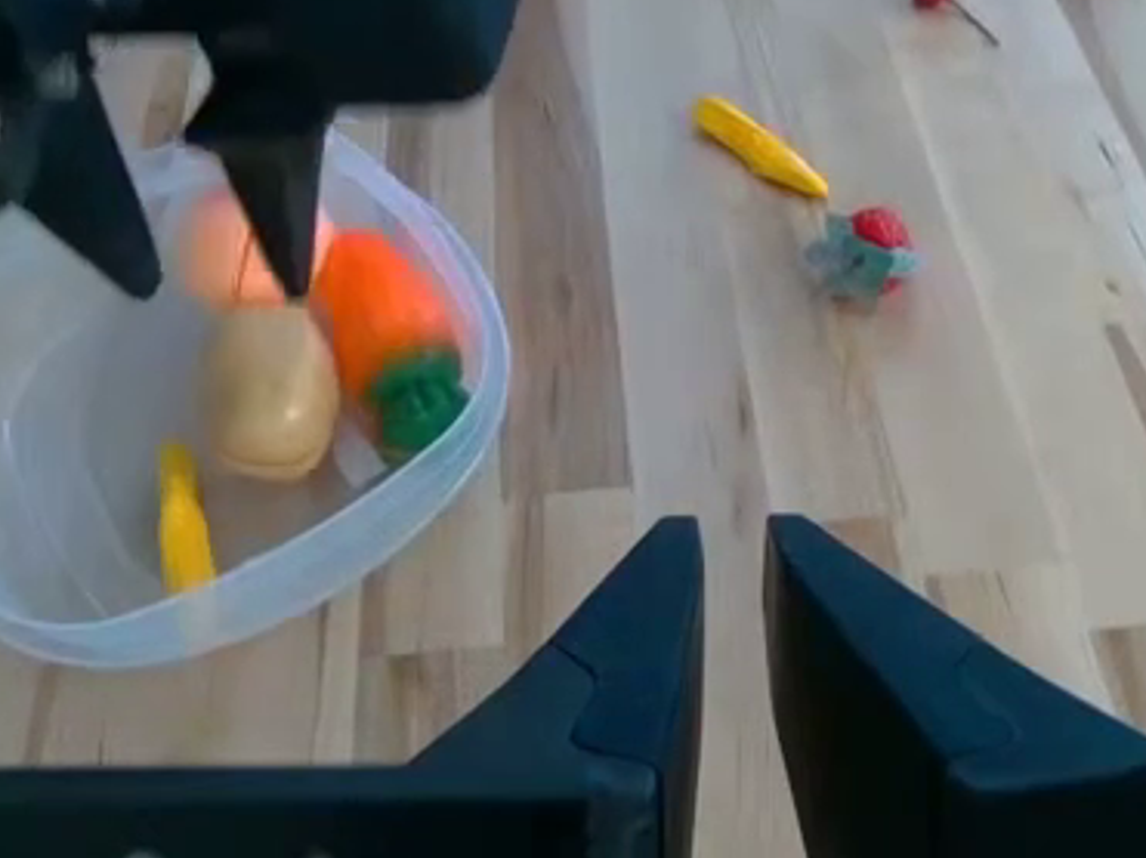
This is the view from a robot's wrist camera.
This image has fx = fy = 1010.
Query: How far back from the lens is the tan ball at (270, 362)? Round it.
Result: Depth: 33 cm.
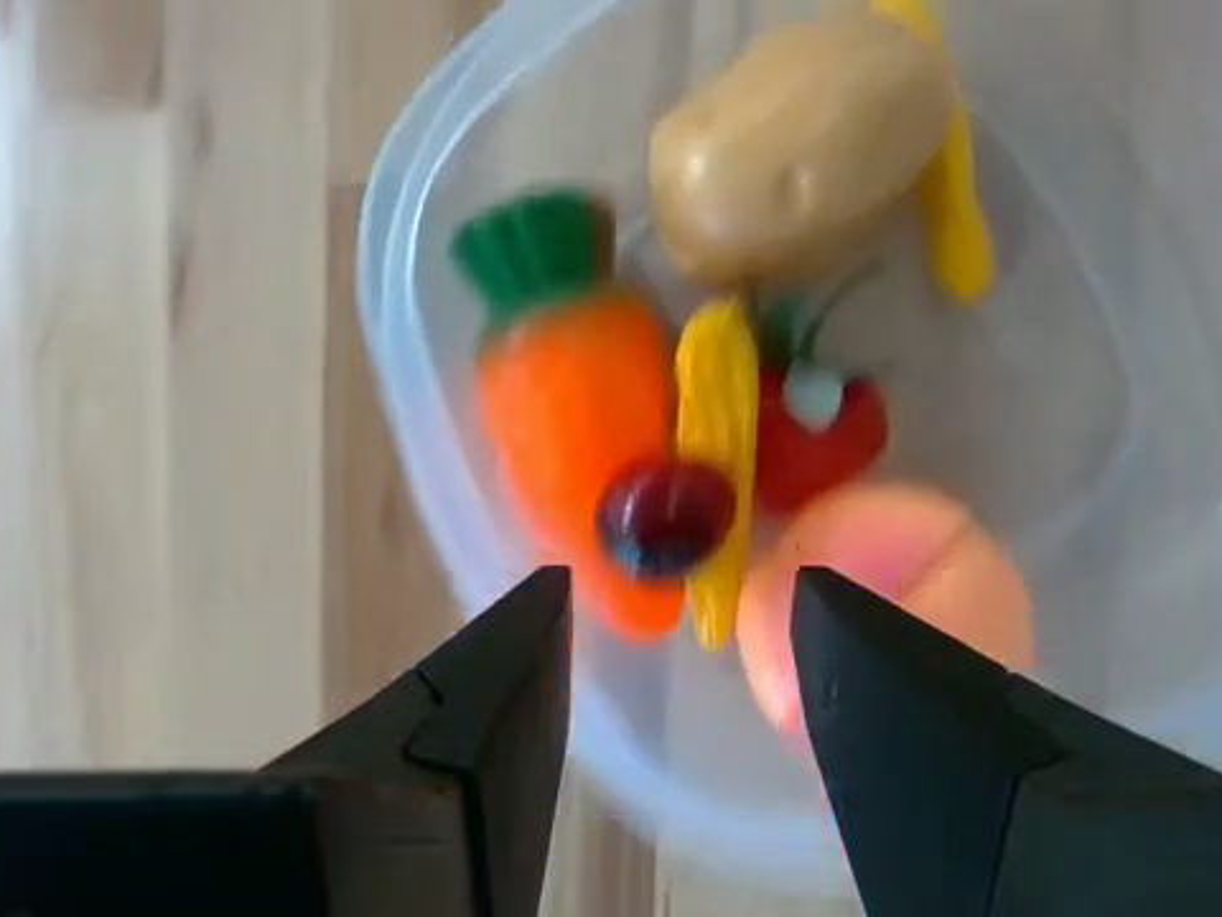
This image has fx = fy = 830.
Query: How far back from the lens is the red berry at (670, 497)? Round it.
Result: Depth: 14 cm.
